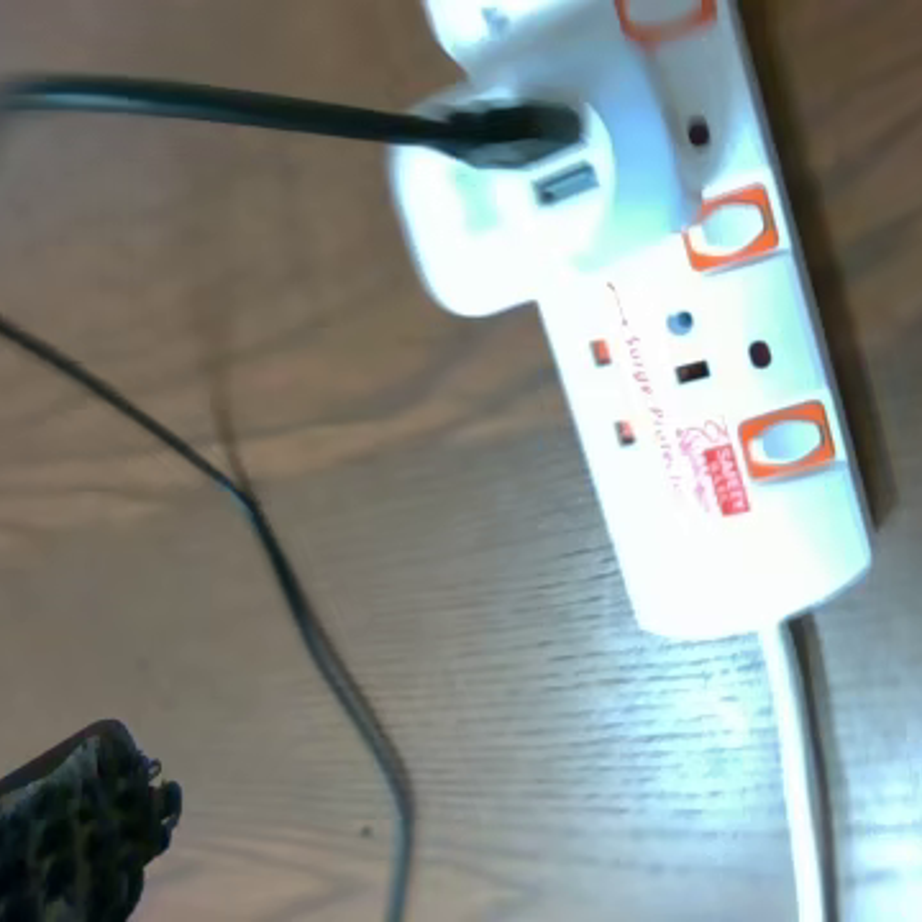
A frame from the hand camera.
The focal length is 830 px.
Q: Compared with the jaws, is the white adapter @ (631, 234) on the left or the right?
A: right
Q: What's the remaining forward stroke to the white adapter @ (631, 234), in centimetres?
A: 11.5
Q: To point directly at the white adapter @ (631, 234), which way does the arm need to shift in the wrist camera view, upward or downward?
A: up
